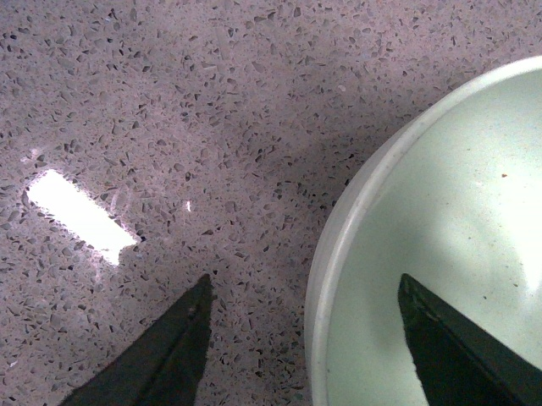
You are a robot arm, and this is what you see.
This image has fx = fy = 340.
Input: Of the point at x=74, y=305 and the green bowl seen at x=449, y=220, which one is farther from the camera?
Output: The green bowl seen at x=449, y=220.
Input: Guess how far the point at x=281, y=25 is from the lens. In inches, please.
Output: Approximately 4.8in.
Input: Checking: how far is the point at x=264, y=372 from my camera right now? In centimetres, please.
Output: Approximately 12.1cm.
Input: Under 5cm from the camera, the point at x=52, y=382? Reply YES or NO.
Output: NO.
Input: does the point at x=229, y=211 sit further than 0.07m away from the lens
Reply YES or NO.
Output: YES.
